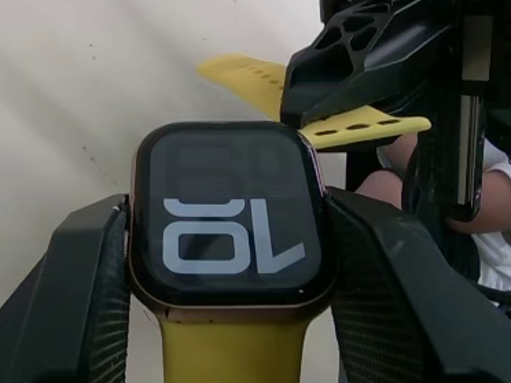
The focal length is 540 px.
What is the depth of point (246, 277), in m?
0.084
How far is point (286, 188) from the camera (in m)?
0.095
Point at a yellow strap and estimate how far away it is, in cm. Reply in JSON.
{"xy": [230, 372], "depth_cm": 8.5}
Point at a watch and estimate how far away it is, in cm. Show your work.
Position in the image: (230, 238)
Edge pixels: (144, 304), (327, 304)
Size in pixels = 327 - 144 = 183 px
Real size: about 2.9 cm
Depth = focal length * real size / size in pixels = 540 * 2.9 / 183 = 8.6 cm
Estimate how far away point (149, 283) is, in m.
0.085
